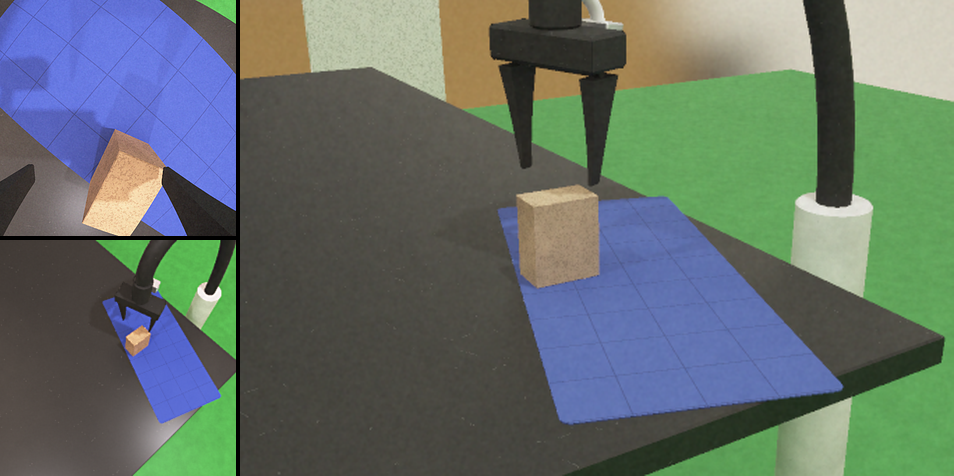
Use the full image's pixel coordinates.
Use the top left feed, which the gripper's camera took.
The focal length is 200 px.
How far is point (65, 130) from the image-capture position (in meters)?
0.219

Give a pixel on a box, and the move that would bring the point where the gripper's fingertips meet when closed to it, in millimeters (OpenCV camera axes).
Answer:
(123,185), offset (17, 11, 12)

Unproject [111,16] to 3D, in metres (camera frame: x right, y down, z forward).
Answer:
(-0.005, -0.114, 0.206)

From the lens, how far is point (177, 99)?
222 millimetres

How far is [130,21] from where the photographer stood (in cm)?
20.8

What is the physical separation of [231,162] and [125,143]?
0.546 ft

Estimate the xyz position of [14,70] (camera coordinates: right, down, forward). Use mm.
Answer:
(-120, -57, 207)

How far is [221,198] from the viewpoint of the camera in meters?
0.243

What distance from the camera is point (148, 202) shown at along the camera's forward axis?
0.144 meters

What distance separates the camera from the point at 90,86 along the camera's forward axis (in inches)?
8.46

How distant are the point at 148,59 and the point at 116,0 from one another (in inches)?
3.12

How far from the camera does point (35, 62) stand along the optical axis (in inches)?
8.19

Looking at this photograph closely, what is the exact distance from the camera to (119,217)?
14.4cm

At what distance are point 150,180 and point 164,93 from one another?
4.38 inches
